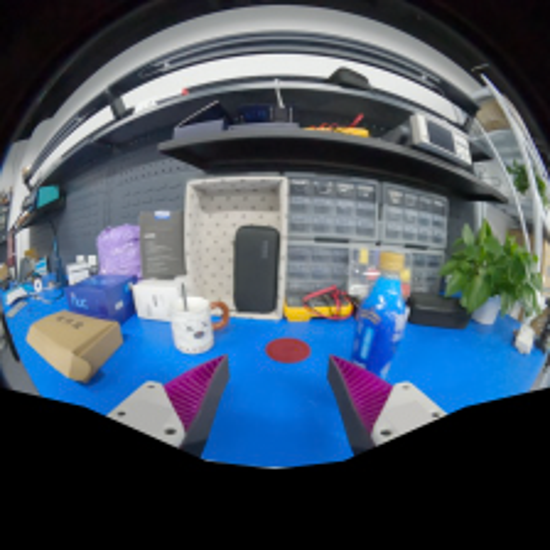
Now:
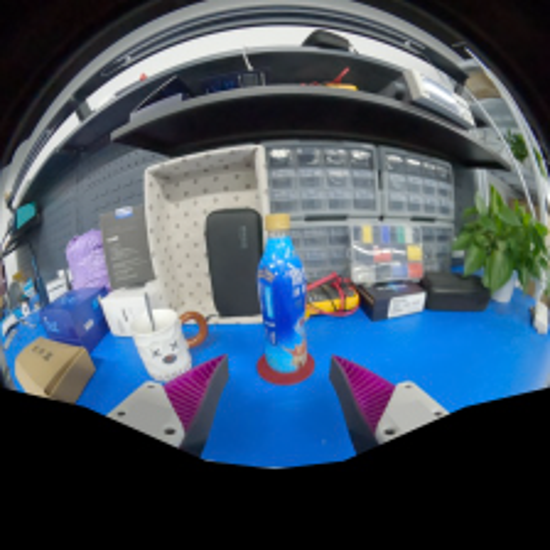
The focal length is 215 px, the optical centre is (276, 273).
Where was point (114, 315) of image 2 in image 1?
[143, 300]
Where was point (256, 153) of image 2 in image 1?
[281, 184]
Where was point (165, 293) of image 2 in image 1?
[193, 287]
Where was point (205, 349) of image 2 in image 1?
[223, 334]
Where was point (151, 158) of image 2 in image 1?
[184, 168]
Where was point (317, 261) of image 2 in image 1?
[321, 275]
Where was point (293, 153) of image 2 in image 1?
[310, 184]
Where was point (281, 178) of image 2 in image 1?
[298, 204]
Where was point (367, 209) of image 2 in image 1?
[366, 236]
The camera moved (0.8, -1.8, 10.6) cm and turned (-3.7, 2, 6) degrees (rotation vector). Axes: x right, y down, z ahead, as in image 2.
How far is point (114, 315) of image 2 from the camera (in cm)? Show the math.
Match in image 1: (143, 300)
Lens distortion: too large to triangulate
Estimated depth ≈ 37.5 cm
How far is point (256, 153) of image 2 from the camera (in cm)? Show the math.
Match in image 1: (281, 184)
Lens distortion: too large to triangulate
Estimated depth ≈ 34.2 cm
